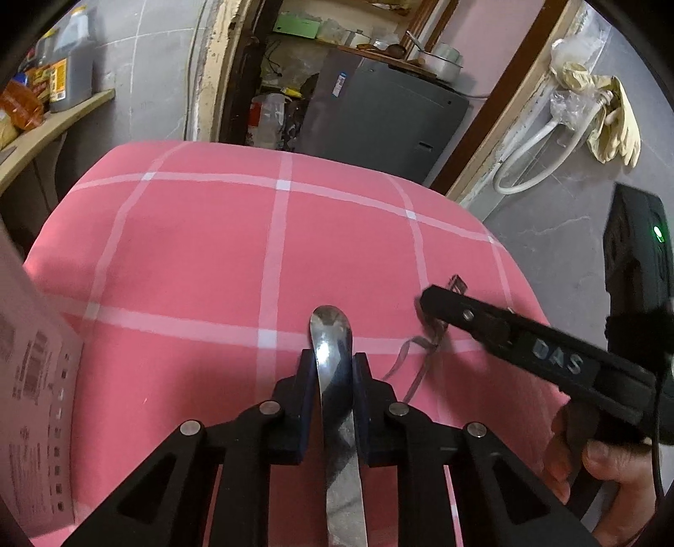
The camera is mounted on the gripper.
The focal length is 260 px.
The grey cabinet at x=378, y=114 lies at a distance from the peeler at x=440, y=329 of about 0.90 m.
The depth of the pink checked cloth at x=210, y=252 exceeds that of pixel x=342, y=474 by 0.04 m.
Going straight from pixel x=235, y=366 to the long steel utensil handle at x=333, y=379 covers 0.05 m.
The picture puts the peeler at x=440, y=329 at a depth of 0.16 m.
